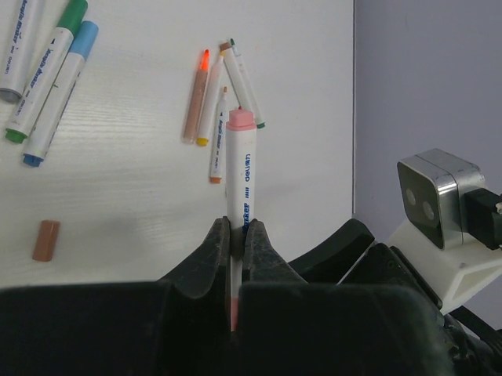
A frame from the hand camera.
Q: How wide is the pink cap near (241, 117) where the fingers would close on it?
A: 1.0 centimeters
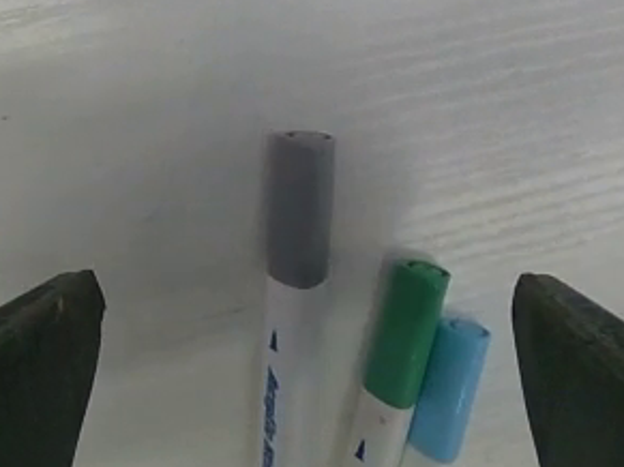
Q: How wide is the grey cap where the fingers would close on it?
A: 1.3 centimeters
